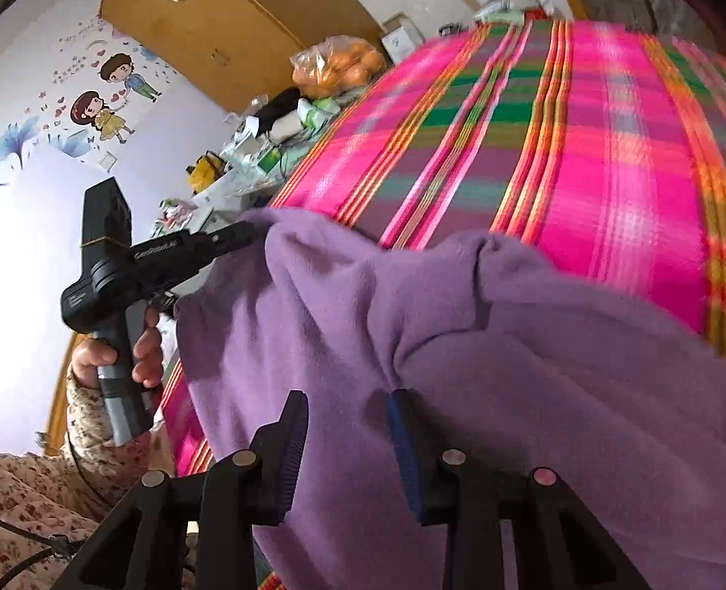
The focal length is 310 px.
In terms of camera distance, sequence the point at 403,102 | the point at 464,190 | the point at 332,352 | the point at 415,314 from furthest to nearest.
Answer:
the point at 403,102 > the point at 464,190 > the point at 332,352 > the point at 415,314

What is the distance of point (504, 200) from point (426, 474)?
5.94 inches

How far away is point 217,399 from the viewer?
205 mm

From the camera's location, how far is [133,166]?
1178 mm

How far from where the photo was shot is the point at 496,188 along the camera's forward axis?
0.168 meters

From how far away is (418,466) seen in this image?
2.89 inches

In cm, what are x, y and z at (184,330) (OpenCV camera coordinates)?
(-16.6, 3.1, 25.2)

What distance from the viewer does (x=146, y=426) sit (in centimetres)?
18.5

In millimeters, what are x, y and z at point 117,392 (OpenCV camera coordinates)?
(-194, 74, 177)

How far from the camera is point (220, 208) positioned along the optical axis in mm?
1327

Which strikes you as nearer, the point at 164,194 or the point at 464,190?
the point at 464,190

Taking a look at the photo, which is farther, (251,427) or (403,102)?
(403,102)

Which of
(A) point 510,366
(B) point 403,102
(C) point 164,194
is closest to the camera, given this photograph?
(A) point 510,366

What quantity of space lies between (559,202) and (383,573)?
0.199 meters

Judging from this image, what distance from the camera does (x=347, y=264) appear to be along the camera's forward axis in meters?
0.188

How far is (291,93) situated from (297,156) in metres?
0.352

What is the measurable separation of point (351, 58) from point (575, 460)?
3.514ft

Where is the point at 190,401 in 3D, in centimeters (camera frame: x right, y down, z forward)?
(-17.0, 10.3, 25.6)

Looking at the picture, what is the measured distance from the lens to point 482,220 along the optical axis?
0.163 metres

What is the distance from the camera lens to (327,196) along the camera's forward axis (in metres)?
0.281

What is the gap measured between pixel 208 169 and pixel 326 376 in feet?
4.858

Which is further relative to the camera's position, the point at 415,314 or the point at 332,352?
the point at 332,352

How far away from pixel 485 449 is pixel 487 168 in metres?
0.167
